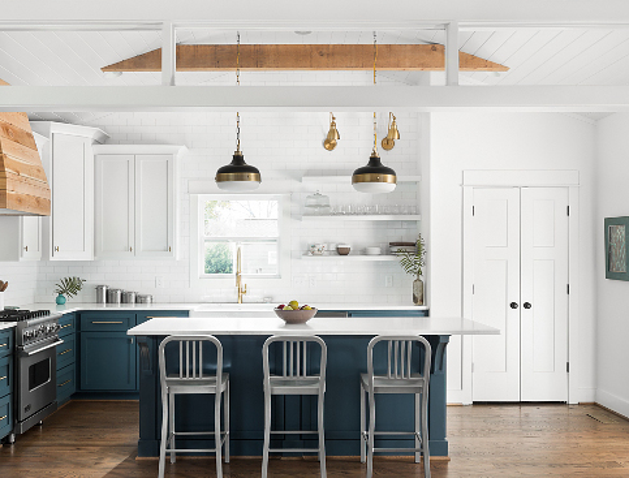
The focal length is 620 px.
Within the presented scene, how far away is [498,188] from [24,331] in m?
4.44

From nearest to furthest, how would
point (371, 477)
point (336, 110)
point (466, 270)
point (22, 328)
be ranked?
1. point (336, 110)
2. point (371, 477)
3. point (22, 328)
4. point (466, 270)

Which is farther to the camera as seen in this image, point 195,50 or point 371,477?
point 195,50

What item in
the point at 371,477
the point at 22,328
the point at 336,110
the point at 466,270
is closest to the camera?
the point at 336,110

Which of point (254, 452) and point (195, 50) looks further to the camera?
point (195, 50)

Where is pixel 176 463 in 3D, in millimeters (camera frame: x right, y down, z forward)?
(-953, 1547, 4201)

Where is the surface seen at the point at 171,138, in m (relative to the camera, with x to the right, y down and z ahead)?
(-1.61, -1.12, 6.98)

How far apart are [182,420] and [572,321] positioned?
3917 millimetres

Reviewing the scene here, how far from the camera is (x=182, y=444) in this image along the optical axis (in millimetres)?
4318

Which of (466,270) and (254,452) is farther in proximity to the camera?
(466,270)

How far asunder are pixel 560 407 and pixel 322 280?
2.79 m

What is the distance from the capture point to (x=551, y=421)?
17.5 ft

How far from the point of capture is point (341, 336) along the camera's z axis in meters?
4.36

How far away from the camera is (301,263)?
22.9ft

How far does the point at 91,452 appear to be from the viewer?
4426mm

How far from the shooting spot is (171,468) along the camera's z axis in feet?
13.4

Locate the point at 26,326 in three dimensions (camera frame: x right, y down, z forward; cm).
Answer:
(-221, 67, 474)

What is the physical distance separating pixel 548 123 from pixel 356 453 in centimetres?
380

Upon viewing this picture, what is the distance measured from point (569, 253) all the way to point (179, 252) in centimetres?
411

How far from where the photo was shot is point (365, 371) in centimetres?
437

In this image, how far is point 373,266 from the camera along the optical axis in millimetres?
6944

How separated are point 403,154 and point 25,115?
382cm

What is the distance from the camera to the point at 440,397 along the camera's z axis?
14.4 feet
